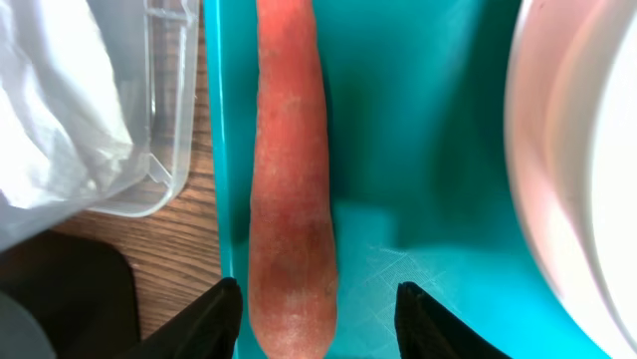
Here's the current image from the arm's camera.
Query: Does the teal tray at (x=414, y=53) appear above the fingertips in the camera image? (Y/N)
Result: Y.
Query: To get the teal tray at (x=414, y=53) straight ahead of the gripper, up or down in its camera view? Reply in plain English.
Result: Up in the wrist-cam view.
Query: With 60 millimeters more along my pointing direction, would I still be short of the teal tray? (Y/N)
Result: N
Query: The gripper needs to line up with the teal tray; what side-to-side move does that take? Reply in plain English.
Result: Should be 29 millimeters to the right.
